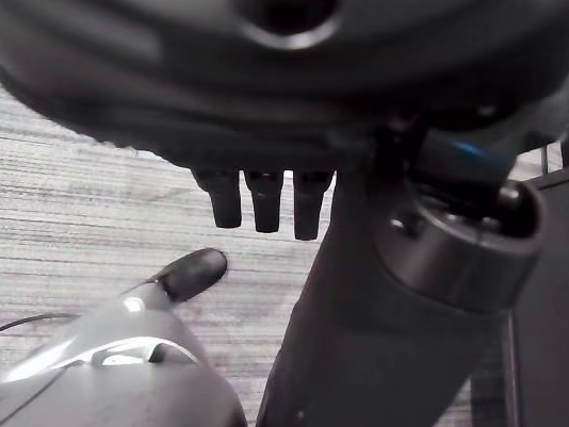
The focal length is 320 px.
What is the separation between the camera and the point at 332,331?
6.7 cm

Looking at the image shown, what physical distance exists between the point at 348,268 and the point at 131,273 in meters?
0.59

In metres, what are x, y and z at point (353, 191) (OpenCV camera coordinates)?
(0.014, -0.004, 0.062)

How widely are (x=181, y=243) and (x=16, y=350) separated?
0.992 feet

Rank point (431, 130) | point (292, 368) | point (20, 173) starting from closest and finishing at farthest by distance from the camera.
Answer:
point (431, 130) → point (292, 368) → point (20, 173)

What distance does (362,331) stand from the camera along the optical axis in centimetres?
6.2

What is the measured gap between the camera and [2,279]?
0.54 metres

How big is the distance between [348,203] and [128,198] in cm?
59.7

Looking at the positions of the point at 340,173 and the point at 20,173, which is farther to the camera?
the point at 20,173

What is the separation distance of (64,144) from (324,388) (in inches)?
25.90

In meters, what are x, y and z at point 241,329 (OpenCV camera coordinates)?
(-0.079, 0.215, 0.587)

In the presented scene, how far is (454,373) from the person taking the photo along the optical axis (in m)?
0.06

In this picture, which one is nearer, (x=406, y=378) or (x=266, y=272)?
(x=406, y=378)

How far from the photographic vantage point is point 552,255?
39.7 cm

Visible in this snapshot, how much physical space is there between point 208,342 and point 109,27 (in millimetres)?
596

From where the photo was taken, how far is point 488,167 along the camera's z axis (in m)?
0.05

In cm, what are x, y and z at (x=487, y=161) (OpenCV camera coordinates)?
(3.3, -0.8, 5.1)

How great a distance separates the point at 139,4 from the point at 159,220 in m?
0.58

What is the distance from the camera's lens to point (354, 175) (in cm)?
6.2

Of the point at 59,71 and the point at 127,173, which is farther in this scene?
the point at 127,173

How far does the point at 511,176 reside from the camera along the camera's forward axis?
718 mm

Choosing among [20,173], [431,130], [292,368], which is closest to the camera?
[431,130]

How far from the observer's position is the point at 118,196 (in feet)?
1.92
